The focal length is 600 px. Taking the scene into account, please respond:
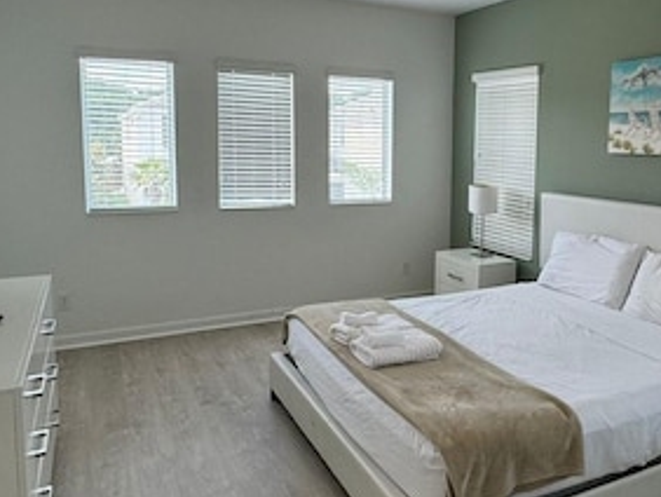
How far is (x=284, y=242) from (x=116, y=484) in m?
2.60

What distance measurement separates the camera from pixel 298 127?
5226 mm

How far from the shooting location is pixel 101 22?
4636 mm

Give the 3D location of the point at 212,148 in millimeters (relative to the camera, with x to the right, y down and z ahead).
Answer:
(-863, -812, 5041)

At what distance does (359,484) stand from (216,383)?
5.96 ft

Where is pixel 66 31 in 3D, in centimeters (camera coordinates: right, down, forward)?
(-175, -153, 459)

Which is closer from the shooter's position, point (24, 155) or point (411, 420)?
point (411, 420)

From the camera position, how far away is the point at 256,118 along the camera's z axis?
512cm

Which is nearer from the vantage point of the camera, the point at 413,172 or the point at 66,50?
the point at 66,50

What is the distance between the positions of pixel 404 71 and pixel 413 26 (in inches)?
16.6

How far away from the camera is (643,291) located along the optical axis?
10.8 ft

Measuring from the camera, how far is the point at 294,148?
5.25 m

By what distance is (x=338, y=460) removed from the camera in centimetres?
278

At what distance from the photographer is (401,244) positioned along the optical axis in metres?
5.80

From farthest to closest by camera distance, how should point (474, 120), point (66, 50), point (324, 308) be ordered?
point (474, 120), point (66, 50), point (324, 308)

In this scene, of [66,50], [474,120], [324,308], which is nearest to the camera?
[324,308]

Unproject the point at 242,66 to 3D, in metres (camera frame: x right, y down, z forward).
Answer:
(-0.63, -1.46, 4.95)

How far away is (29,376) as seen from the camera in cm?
240

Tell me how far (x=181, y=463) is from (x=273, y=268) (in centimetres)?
232

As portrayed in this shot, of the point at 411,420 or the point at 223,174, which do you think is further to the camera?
the point at 223,174

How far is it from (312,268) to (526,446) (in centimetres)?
355

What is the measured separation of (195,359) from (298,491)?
188cm

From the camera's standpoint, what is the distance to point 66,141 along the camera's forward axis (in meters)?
4.72
